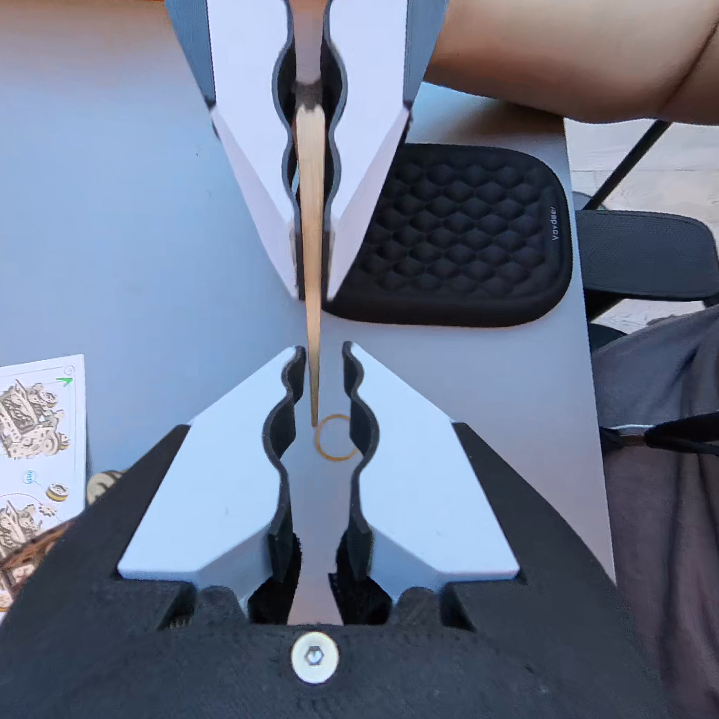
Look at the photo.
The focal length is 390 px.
Of the pair the thin wooden strip @ (311, 240) and the desk @ (87, 169), the one farther out is the desk.
Out of the spot at pixel (623, 40) and the spot at pixel (249, 551), closest to the camera is the spot at pixel (249, 551).
The camera's distance to the spot at pixel (233, 32) comes out to 126 mm.
Straight-line distance, the thin wooden strip @ (311, 240) to the desk @ (87, 169): 255 mm.
From the viewpoint of this photo, the spot at pixel (662, 635) is 245 mm away.
Given the spot at pixel (459, 132) and the spot at pixel (685, 479), the farther one from the lens is the spot at pixel (459, 132).
